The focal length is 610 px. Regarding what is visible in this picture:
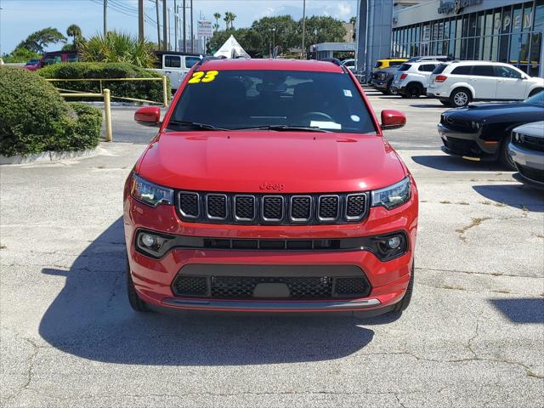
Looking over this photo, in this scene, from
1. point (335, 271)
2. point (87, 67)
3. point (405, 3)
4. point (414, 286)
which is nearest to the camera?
point (335, 271)

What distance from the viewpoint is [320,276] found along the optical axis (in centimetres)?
345

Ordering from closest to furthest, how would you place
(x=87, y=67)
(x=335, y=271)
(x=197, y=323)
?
(x=335, y=271) → (x=197, y=323) → (x=87, y=67)

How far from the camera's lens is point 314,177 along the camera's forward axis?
11.8 feet

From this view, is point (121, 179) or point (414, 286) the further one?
point (121, 179)

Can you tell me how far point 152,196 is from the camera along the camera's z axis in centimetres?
363

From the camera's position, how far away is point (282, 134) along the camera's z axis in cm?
445

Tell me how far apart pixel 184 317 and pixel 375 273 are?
1.41m

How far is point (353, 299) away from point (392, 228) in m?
0.48

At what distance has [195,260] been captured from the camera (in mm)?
3439

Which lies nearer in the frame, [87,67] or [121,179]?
[121,179]

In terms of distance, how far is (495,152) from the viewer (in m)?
10.3

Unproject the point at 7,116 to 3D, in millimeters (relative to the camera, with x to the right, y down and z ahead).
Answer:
(-4204, -1383, 9680)

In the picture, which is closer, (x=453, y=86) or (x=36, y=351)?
(x=36, y=351)

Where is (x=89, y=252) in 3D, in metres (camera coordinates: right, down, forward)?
(-1.71, 0.45, 5.73)

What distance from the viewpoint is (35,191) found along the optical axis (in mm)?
8164

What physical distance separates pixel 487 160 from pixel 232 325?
301 inches

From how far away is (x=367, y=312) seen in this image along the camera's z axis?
12.0 feet

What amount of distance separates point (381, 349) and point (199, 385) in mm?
1203

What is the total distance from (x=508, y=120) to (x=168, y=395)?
338 inches

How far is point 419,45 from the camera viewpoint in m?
50.3

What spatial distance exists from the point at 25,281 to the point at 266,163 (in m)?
2.48

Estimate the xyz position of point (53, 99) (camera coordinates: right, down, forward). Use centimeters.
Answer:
(-367, -175, 1027)
